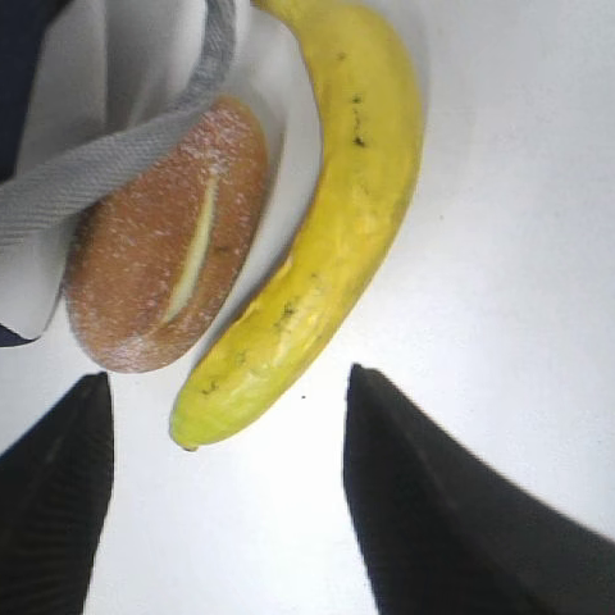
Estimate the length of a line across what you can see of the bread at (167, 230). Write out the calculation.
Actual size ≈ 6.1 cm
Edge pixels: (128, 184), (224, 296)
Apparent size = √((224 - 128)² + (296 - 184)²) = 148 px
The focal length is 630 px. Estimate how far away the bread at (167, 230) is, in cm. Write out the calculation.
Depth = focal length × actual size / apparent size = 630 × 6.1 / 148 = 26.0 cm
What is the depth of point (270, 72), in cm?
28.6
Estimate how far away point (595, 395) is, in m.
0.270
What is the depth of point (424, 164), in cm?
28.1
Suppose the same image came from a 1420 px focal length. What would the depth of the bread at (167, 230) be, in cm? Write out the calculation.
Depth = focal length × actual size / apparent size = 1420 × 6.1 / 148 = 58.5 cm
